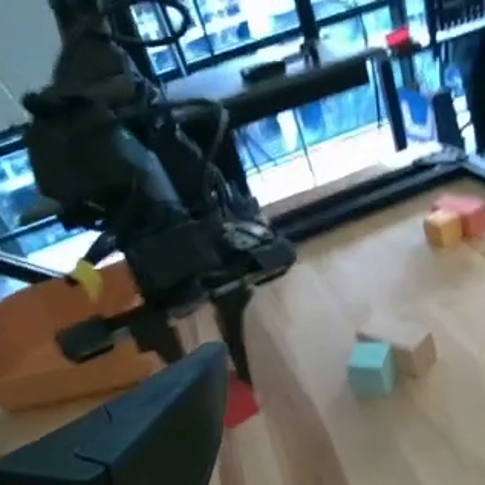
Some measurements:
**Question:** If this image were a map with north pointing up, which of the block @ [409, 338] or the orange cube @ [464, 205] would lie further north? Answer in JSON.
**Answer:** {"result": "the orange cube"}

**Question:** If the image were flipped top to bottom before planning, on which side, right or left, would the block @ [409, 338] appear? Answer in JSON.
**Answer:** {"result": "right"}

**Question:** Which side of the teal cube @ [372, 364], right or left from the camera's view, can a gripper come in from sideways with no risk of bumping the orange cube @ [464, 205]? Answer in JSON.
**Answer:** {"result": "left"}

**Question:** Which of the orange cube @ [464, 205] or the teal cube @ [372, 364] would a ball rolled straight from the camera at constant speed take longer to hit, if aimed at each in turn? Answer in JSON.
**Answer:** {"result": "the orange cube"}

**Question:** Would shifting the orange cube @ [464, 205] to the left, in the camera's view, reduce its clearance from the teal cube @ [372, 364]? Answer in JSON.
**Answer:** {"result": "yes"}

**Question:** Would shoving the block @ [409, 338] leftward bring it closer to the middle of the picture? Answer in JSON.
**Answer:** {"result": "yes"}

